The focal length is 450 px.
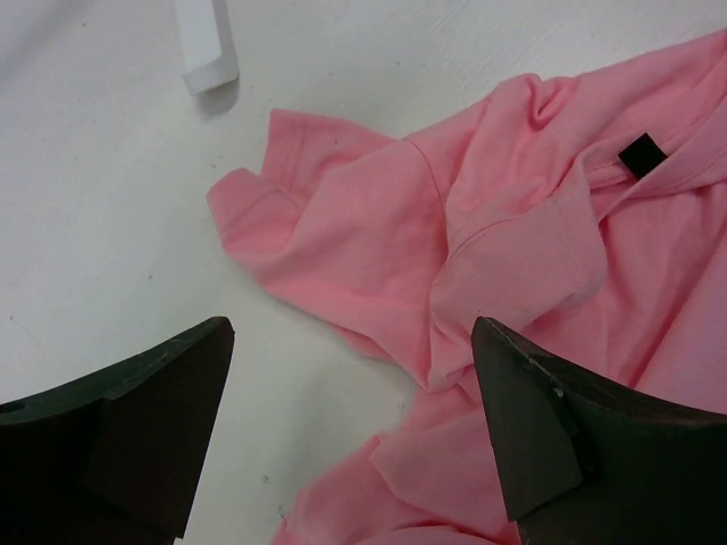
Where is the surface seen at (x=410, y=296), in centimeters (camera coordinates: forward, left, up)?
(24.0, -2.4, -1.0)

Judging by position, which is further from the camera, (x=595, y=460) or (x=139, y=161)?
(x=139, y=161)

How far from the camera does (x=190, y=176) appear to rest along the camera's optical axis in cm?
30.2

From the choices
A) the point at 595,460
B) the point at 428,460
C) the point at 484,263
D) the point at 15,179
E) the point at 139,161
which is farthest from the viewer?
the point at 15,179

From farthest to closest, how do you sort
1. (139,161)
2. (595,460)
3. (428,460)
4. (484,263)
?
1. (139,161)
2. (428,460)
3. (484,263)
4. (595,460)

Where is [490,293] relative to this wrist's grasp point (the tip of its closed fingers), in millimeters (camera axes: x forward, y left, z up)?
(39, -58, 10)

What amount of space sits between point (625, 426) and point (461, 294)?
5.43 inches

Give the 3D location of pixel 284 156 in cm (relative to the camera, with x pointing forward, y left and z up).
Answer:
(28.0, 5.2, 7.7)

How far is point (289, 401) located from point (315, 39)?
0.234 meters

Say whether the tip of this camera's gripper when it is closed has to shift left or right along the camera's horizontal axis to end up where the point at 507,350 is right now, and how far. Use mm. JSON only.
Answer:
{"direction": "right", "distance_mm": 42}

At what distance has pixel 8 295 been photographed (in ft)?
1.078

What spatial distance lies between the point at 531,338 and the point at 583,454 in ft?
0.486

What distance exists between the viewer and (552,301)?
0.175 m

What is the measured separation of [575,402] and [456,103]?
0.223 meters

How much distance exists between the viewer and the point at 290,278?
24.7 centimetres

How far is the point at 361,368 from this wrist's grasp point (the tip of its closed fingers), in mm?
108

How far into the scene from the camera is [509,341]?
11.6cm

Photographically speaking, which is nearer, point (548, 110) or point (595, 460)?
point (595, 460)

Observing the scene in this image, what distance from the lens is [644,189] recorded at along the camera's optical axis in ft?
0.709

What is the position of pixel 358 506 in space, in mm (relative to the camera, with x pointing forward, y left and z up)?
(218, 4, -113)

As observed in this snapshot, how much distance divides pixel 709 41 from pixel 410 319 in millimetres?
205

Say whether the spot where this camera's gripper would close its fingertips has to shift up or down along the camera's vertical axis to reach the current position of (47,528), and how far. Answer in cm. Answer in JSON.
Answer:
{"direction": "down", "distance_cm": 2.3}

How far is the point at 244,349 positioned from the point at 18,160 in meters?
0.253

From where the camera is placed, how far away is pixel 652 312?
21.0 centimetres

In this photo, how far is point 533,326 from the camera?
0.215 metres

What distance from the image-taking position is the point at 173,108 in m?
0.315

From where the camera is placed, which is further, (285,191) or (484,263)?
(285,191)
